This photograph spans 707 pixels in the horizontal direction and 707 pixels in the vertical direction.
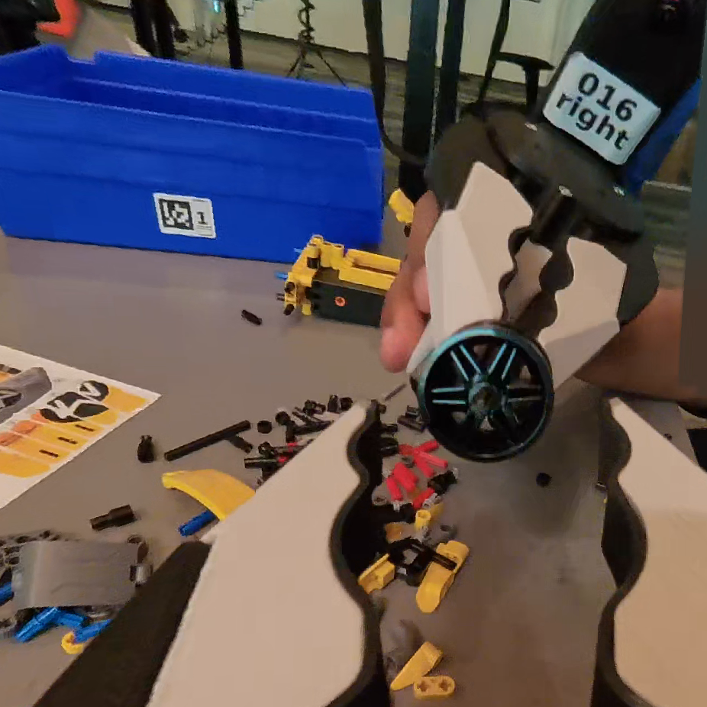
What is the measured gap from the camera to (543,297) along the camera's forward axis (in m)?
0.183

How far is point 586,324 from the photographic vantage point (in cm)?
17.6

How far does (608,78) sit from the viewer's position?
0.234m

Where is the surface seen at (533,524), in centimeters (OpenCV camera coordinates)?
(9.3, 8.6, 28.8)

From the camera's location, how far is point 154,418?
36.4 cm

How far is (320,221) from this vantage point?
1.744 feet

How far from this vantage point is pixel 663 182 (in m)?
3.852

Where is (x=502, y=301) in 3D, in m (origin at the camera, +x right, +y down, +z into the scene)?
(0.042, -0.013, 0.165)

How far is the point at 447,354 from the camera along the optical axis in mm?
142

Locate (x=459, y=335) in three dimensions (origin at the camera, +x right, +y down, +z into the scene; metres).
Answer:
(0.026, -0.004, 0.139)

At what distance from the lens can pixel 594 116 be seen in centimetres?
24.6

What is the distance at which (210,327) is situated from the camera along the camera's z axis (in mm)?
457
